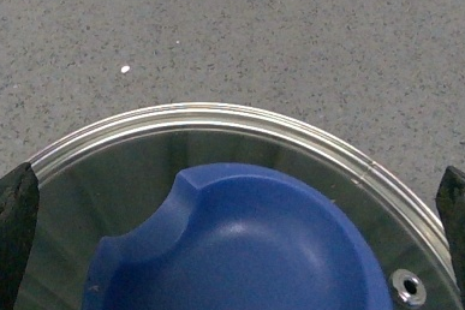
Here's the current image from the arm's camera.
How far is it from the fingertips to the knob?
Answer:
1.8 centimeters
